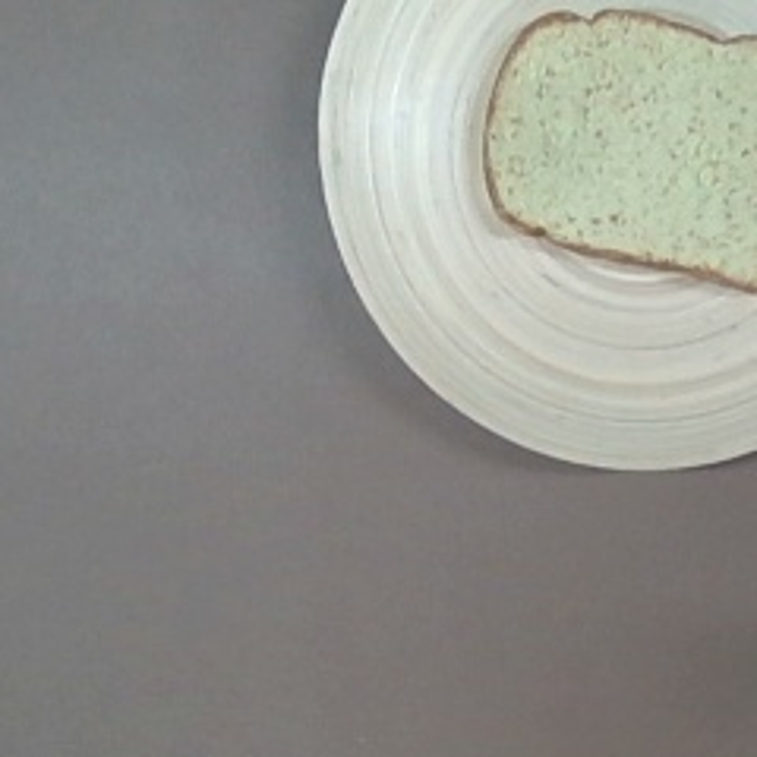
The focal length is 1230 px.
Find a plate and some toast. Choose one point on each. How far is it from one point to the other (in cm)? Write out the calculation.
Plate: at (619, 386), depth: about 59.7 cm
Toast: at (648, 143), depth: about 56.8 cm
Gap across the image: about 11.1 cm
Depth gap = 59.7 - 56.8 = 2.9 cm
Straight-line distance = sqrt(gap across the image^2 + depth gap^2) = sqrt(11.1^2 + 2.9^2) = 11.5 cm
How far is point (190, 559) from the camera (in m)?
0.639
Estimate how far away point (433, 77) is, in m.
0.570
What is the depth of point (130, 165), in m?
0.608
